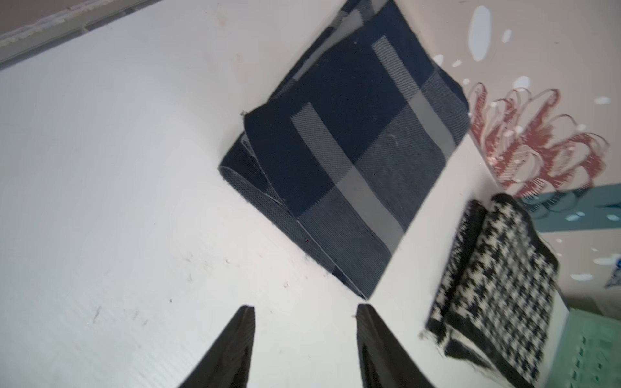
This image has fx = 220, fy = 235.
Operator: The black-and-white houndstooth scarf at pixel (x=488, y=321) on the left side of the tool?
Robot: nope
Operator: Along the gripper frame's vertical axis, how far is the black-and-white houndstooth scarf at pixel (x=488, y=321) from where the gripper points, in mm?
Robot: down: 165
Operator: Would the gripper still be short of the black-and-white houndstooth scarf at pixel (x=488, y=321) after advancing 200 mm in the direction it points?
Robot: nope
